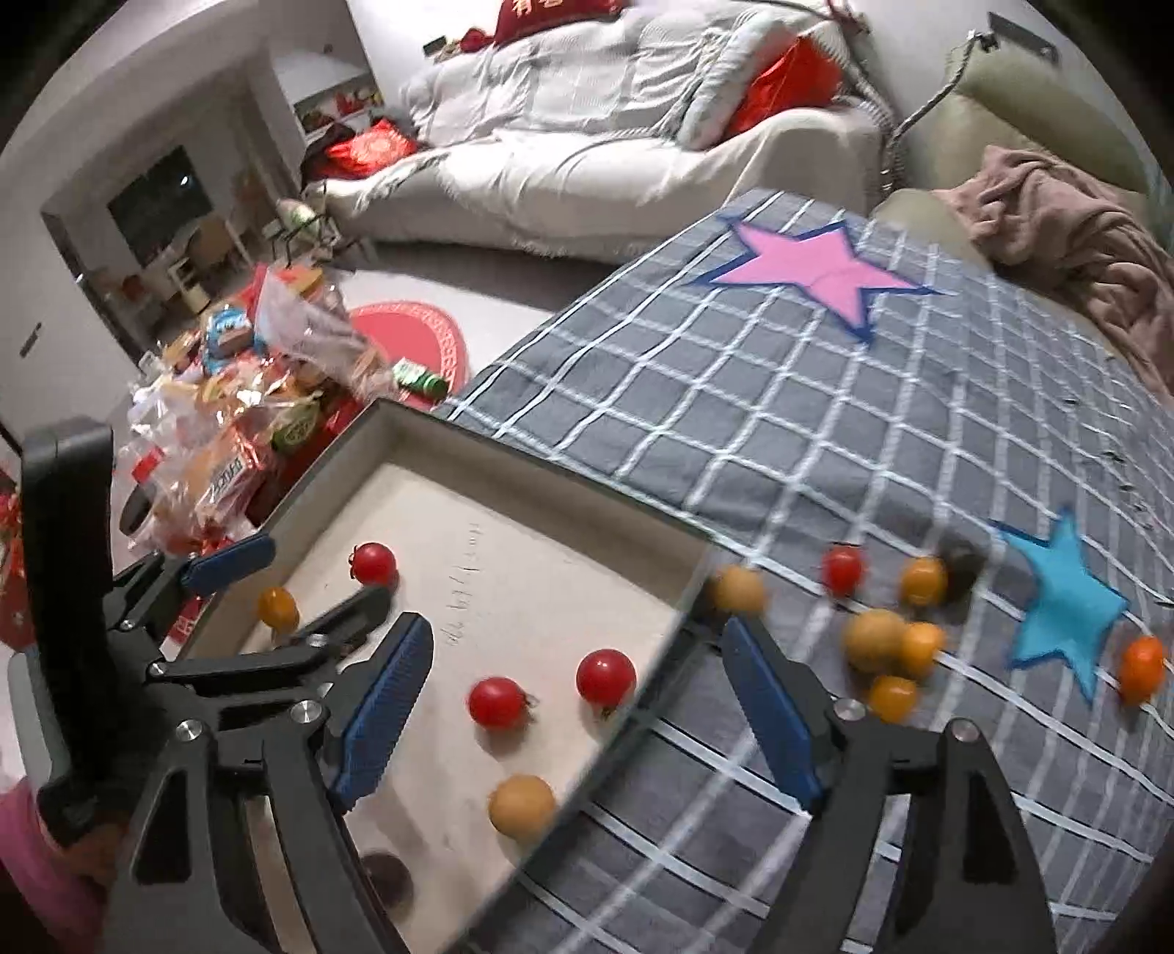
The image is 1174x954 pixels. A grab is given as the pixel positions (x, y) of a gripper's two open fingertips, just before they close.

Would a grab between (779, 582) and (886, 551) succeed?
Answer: Yes

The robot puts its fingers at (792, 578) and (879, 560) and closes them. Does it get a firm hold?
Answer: Yes

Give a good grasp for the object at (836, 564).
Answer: [[795, 584], [879, 564]]

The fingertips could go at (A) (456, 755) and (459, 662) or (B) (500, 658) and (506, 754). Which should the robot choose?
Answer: B

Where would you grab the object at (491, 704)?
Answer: [[482, 754], [524, 658]]

